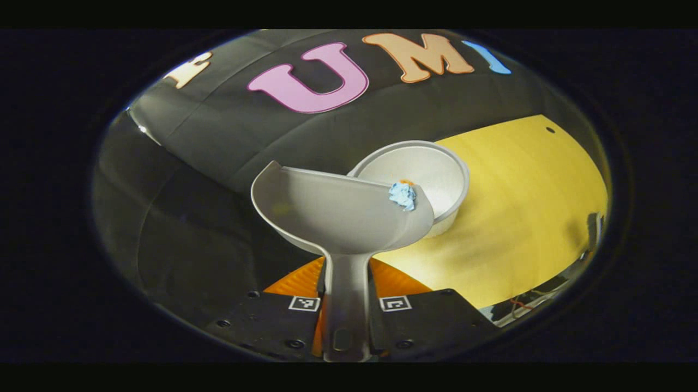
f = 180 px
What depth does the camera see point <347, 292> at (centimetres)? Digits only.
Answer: 9.5
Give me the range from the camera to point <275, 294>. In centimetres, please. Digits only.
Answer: 7.2
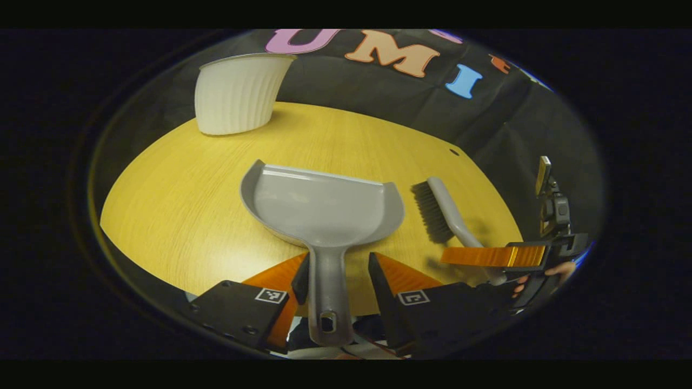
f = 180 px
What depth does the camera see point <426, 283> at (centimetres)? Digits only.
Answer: 8.7
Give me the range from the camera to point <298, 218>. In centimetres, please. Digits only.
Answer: 17.8
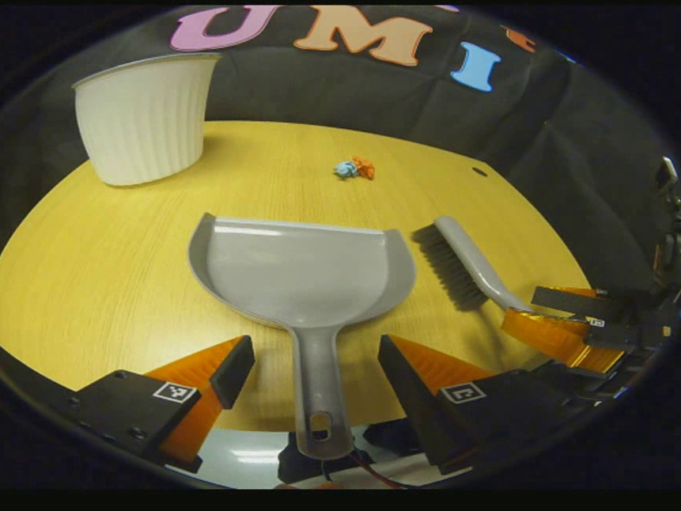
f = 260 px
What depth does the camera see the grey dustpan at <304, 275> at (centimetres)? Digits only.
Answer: 20.8
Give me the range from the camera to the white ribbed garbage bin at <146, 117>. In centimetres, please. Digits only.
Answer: 16.1
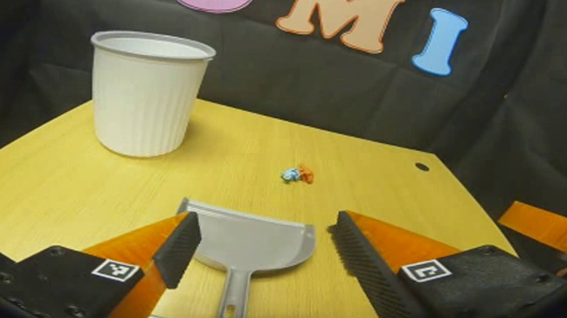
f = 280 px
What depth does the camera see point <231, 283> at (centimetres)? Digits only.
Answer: 26.4
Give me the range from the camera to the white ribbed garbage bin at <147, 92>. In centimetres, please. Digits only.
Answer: 33.0
